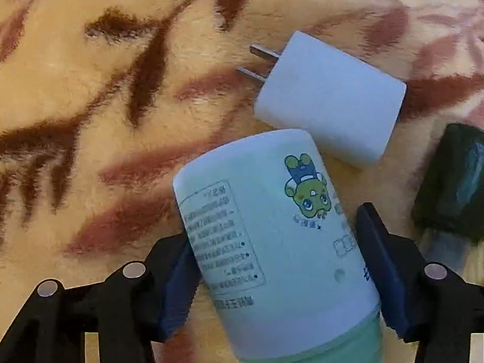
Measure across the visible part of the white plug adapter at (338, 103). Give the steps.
Physical size ≈ 5.1 cm
Edges: (270, 71), (392, 129)
Size in the image = √((392 - 270)² + (129 - 71)²) = 135 px
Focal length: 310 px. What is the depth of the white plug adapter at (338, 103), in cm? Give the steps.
Depth = focal length · physical size / size in the image = 310 · 5.1 / 135 = 11.7 cm
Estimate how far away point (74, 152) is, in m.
0.108
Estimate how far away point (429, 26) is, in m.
0.164
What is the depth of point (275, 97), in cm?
11.5
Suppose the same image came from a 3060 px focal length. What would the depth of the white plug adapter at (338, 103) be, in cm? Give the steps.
Depth = focal length · physical size / size in the image = 3060 · 5.1 / 135 = 115.6 cm
